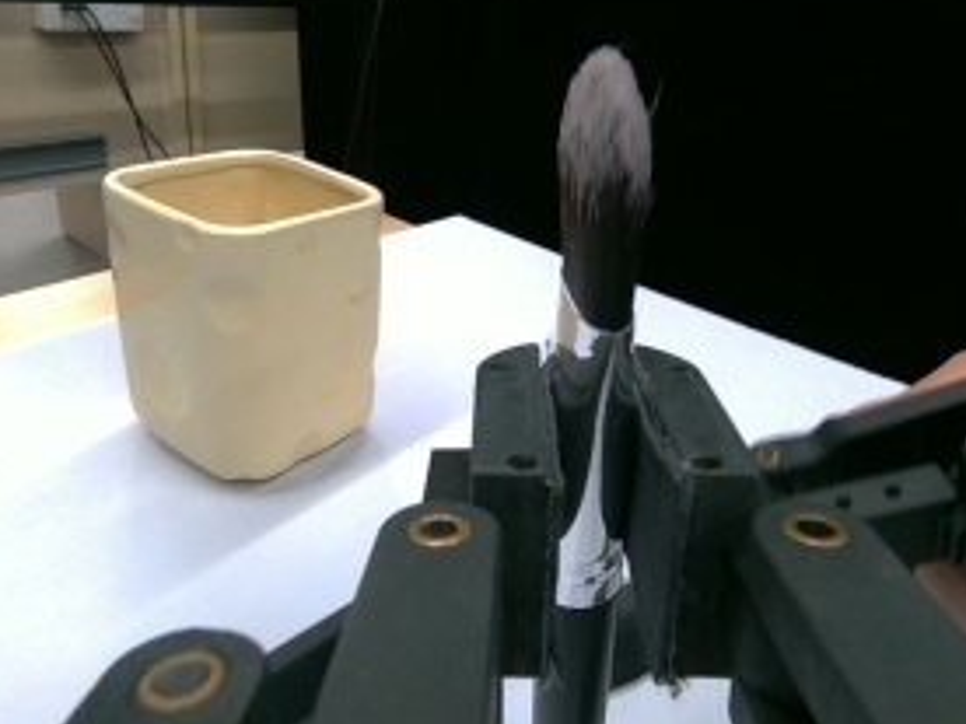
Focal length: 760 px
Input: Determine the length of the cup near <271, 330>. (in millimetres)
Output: Tip to tip, the cup near <271, 330> measures about 135 mm.
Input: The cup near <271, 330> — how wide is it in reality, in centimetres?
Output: The cup near <271, 330> measures 9.4 cm across.
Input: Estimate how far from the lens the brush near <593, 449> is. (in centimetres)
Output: Seen from the camera, the brush near <593, 449> lies at a depth of 9.4 cm.
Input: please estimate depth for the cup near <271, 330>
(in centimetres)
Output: Looking through the camera, the cup near <271, 330> is about 26.6 cm away.
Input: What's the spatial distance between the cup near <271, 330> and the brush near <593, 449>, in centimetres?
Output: The cup near <271, 330> and the brush near <593, 449> are 19.7 cm apart.
